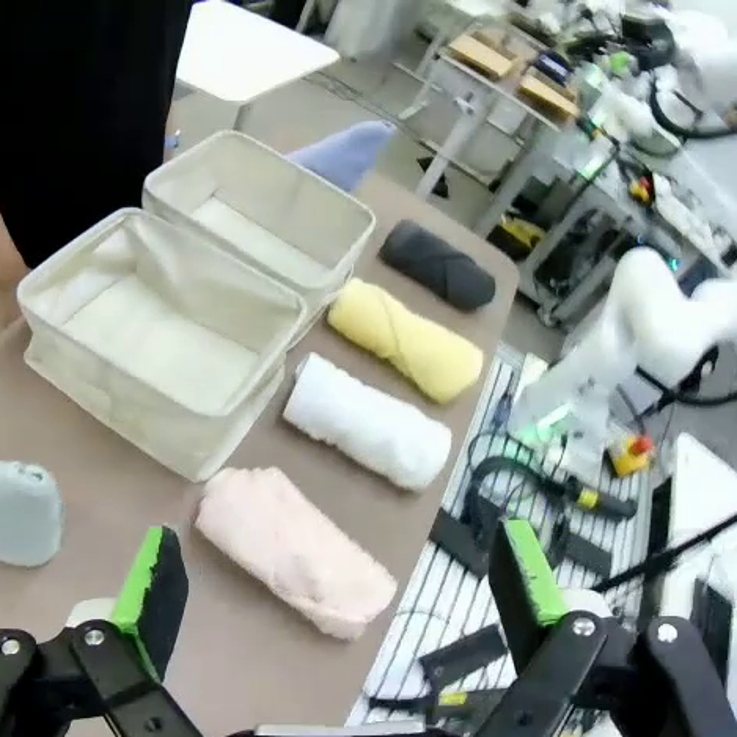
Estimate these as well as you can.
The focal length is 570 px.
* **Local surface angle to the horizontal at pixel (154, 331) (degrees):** 1 deg
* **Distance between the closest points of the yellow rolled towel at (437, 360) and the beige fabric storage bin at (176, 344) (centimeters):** 10.6 centimeters
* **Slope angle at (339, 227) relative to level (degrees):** 88 deg
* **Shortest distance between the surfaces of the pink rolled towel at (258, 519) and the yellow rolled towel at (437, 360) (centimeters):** 26.4 centimeters
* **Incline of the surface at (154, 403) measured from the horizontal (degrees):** 87 deg
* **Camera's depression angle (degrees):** 47 deg
